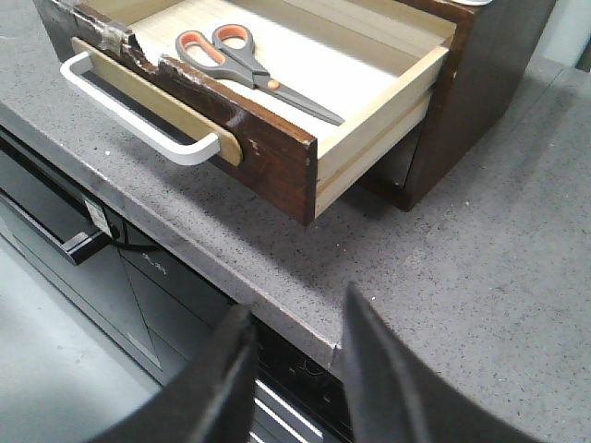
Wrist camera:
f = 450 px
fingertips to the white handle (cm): 21.8
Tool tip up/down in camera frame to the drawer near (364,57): up
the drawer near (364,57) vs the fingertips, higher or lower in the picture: higher
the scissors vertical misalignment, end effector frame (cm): up 5.0
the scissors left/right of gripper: left
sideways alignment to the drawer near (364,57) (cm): right 6.3
